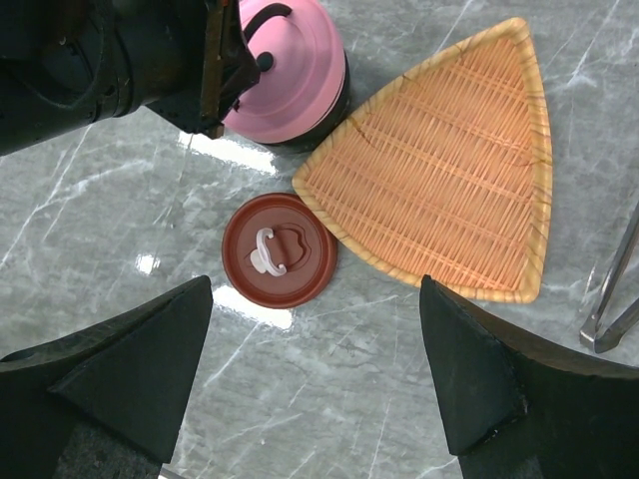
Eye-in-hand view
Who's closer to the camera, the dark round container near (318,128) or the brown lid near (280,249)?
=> dark round container
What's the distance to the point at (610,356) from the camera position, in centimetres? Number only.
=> 35.0
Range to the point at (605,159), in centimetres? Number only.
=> 34.9
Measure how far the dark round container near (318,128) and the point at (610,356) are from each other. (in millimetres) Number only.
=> 331
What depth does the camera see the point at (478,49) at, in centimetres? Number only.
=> 31.8
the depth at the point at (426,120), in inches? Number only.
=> 14.1
